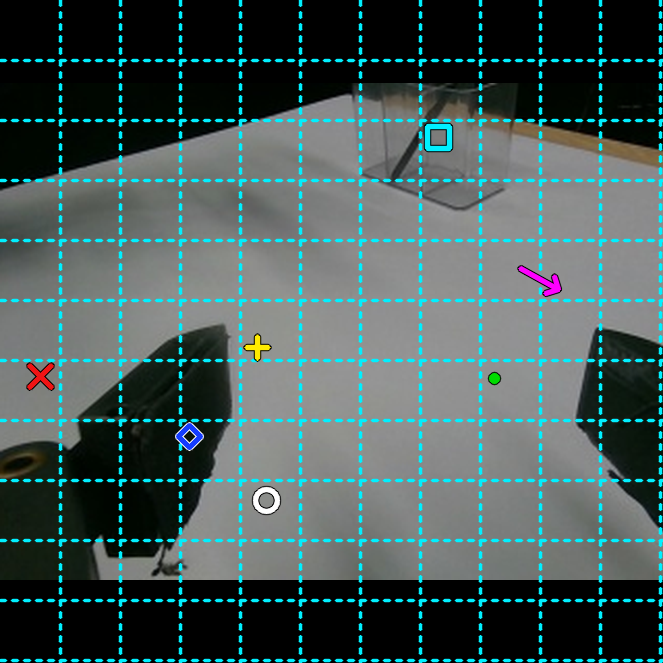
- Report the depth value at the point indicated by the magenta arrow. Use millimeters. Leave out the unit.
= 255
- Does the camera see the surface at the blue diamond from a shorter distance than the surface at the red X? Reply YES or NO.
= YES.
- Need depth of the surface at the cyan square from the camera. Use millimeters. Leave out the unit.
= 326
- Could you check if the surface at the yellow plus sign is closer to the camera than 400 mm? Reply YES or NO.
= YES.
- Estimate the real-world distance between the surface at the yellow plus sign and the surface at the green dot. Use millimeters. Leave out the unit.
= 126
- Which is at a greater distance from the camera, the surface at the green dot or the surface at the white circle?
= surface at the green dot
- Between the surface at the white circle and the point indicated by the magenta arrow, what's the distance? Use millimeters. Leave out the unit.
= 198
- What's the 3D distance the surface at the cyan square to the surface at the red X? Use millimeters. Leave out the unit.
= 300
